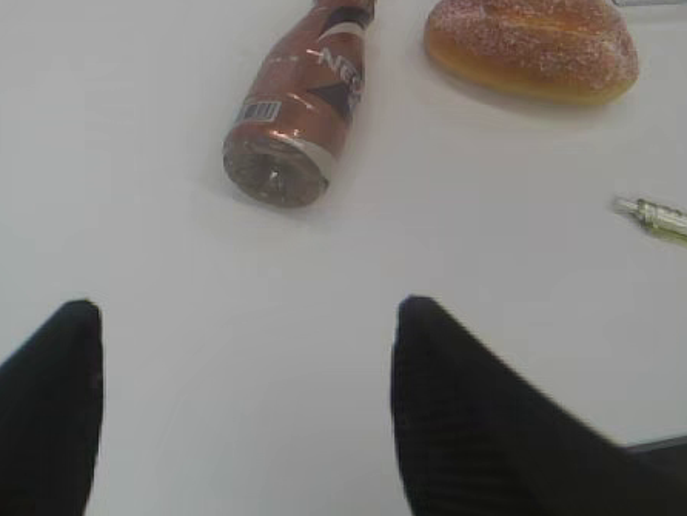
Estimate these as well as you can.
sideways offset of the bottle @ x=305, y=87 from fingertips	right by 0.032 m
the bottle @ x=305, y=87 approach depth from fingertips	0.267 m
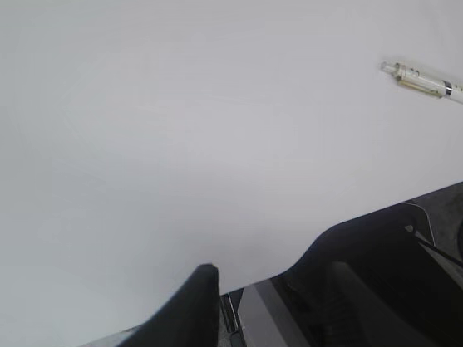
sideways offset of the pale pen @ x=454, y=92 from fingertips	right by 0.154 m
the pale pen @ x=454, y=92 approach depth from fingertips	0.251 m
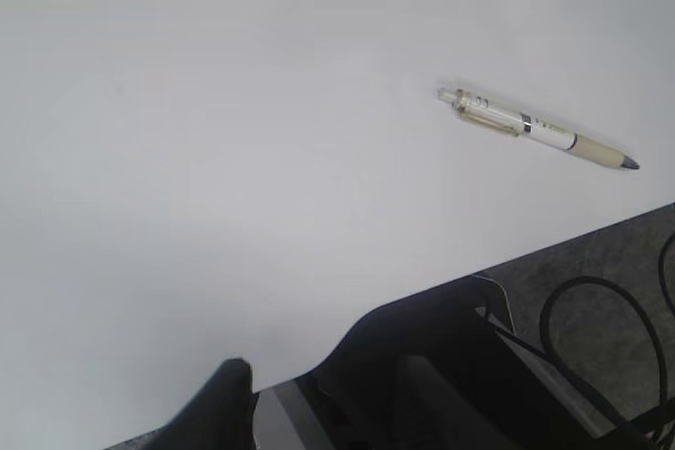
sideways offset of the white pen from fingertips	right by 0.135 m
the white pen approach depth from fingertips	0.257 m
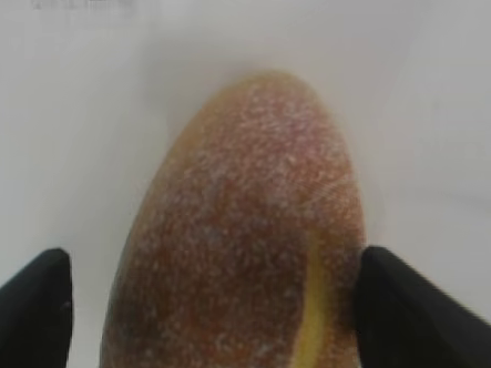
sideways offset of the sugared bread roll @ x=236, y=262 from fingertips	right by 0.005 m
